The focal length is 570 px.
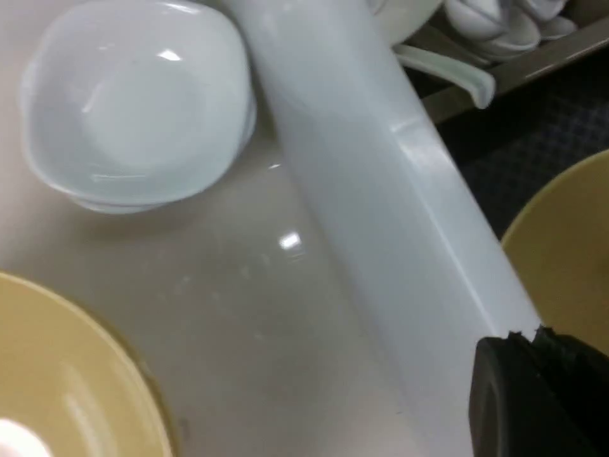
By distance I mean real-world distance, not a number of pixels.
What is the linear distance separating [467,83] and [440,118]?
0.081ft

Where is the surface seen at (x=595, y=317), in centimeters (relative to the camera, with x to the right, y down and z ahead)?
(18.6, 5.7, 36.5)

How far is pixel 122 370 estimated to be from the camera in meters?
0.245

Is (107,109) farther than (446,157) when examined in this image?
Yes

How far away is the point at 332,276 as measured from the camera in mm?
362

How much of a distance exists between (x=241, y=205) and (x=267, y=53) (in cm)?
10.1

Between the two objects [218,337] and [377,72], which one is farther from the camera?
[218,337]

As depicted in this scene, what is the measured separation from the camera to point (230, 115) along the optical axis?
0.340 meters

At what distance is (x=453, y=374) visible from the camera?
26.3 centimetres

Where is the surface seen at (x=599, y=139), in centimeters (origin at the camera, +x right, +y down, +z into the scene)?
(20.6, -6.2, 40.2)

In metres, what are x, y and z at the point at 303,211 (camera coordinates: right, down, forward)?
(-0.001, -0.011, 0.368)

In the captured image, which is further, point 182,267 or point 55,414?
point 182,267

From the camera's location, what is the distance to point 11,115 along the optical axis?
375mm

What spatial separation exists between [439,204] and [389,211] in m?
0.029

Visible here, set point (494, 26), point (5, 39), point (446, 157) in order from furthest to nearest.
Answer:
point (5, 39), point (494, 26), point (446, 157)

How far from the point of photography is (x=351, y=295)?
35.5 centimetres

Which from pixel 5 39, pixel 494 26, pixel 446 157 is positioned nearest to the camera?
pixel 446 157

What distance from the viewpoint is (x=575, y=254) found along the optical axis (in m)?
0.356

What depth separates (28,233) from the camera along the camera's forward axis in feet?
1.169

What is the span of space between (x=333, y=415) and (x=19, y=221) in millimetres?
227

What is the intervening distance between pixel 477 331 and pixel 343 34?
0.136 meters

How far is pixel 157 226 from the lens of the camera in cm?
36.3

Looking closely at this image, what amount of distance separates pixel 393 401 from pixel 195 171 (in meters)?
0.183
